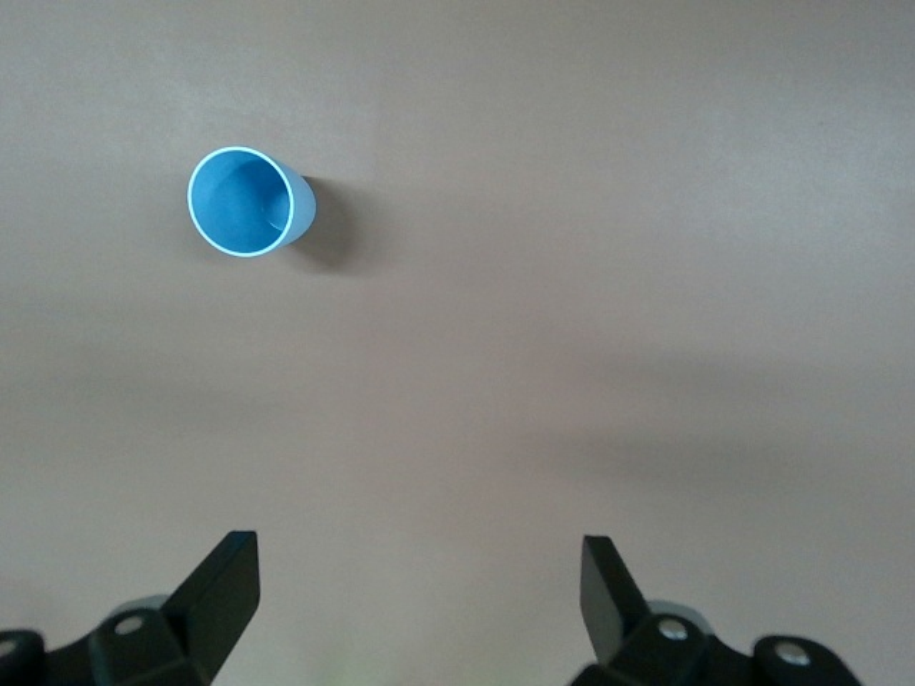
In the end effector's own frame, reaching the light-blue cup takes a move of 6.7 inches left, 5.7 inches up and 13.5 inches forward.
